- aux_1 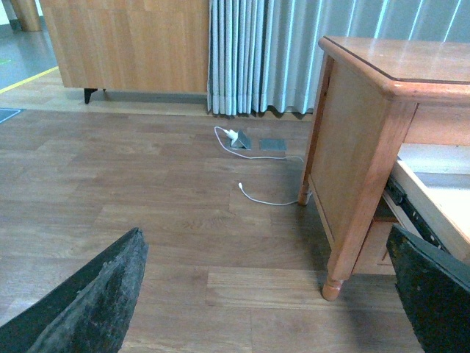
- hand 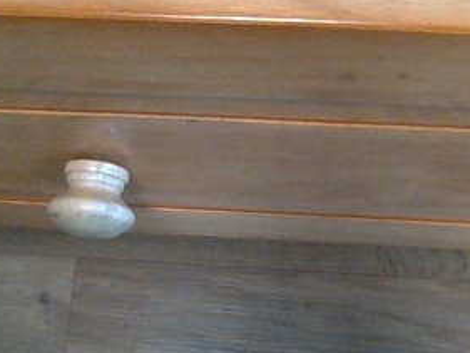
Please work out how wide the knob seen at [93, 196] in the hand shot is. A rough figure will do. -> 2cm
